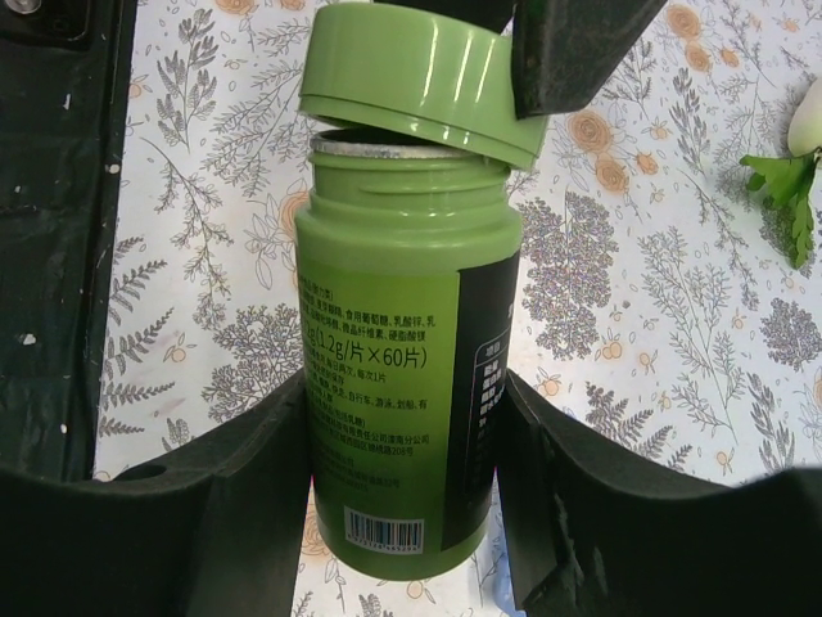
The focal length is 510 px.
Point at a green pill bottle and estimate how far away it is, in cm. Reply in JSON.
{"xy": [409, 232], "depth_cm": 9.1}
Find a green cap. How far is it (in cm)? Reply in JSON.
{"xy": [409, 71], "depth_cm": 7.9}
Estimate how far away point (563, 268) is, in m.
0.36
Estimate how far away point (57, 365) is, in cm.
26.9
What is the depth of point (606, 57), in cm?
8.4
